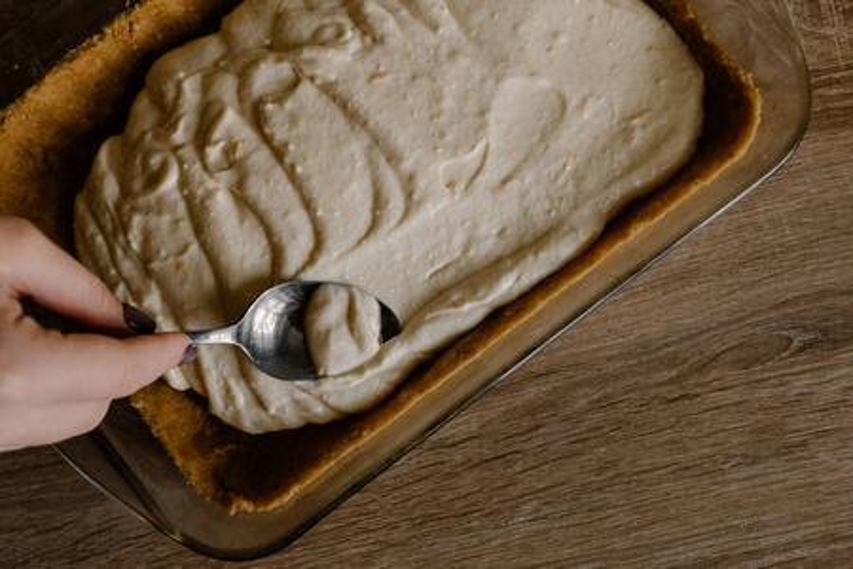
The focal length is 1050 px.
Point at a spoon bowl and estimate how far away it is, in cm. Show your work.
Position in the image: (281, 330)
Opposite edges: (194, 342), (397, 317)
Apparent size = √((397 - 194)² + (342 - 317)²) = 205 px
Actual size ≈ 8.2 cm
Distance = focal length × actual size / apparent size = 1050 × 8.2 / 205 = 42.0 cm
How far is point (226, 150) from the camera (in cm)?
43.1
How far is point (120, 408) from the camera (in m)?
0.430
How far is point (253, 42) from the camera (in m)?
0.447
